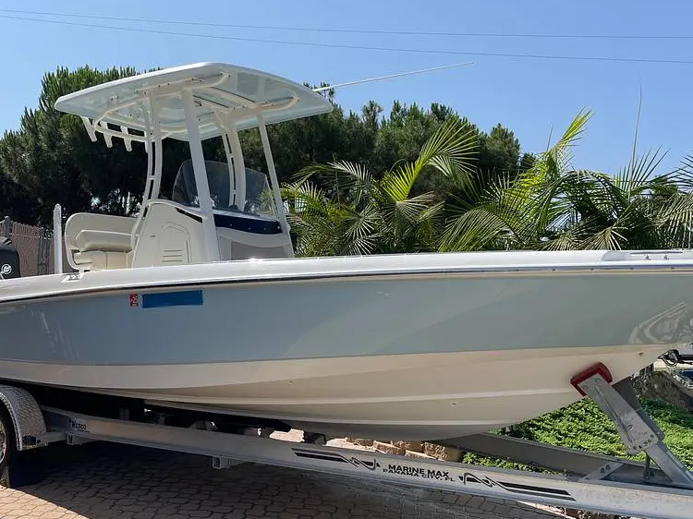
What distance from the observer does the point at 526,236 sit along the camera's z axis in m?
6.15

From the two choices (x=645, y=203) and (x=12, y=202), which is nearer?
(x=645, y=203)

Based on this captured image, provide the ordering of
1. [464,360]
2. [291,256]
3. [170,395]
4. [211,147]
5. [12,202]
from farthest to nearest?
1. [12,202]
2. [211,147]
3. [291,256]
4. [170,395]
5. [464,360]

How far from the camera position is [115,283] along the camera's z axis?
404 cm

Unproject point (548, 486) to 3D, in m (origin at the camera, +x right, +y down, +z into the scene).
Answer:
(0.96, 1.08, 3.23)

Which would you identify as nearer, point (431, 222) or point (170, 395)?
point (170, 395)

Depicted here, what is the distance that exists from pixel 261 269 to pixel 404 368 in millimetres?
894

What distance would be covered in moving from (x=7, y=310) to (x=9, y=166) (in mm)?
12284

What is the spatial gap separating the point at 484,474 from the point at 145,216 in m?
3.00

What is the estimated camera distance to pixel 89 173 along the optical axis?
13613mm

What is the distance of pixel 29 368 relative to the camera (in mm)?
4866

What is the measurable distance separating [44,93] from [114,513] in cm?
1266

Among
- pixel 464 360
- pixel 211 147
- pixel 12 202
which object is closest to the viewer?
pixel 464 360

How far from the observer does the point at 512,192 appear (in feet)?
21.4

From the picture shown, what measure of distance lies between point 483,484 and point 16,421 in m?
3.36

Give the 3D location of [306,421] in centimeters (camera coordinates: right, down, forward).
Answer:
(-25, 101, 420)

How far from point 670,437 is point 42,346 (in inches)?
183

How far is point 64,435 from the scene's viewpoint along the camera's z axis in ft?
16.4

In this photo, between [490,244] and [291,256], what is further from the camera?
[490,244]

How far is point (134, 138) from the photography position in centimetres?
575

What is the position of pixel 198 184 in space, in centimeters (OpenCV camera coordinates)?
(-105, -53, 478)

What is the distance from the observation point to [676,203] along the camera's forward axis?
17.7 feet

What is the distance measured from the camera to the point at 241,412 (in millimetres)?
4258
